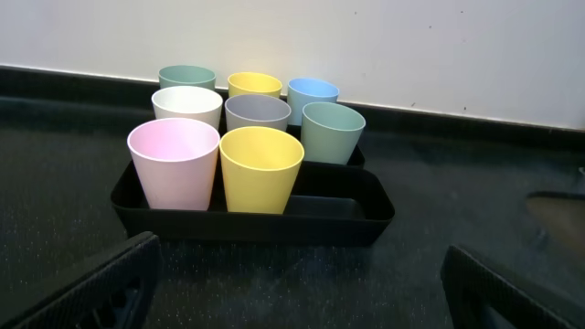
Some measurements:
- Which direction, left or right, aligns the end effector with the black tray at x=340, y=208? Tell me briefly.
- From what I can see, right.
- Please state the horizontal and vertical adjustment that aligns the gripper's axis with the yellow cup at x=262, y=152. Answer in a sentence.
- To center the yellow cup at x=262, y=152 on the tool axis, the gripper moves 1.4in to the left and 1.8in down.
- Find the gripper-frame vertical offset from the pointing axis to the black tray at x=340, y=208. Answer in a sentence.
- The TCP, moving up or down in the gripper frame to center on the black tray at x=340, y=208, needs to go 4.7in down.
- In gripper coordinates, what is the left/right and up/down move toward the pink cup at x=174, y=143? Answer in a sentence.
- The sideways and vertical offset from the gripper's axis to the pink cup at x=174, y=143 is 4.7in to the left and 1.3in down.
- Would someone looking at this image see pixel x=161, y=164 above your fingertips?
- Yes.
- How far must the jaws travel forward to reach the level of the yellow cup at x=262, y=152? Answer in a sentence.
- I'd say 7.8in.
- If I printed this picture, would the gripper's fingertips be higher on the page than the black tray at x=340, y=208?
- No.
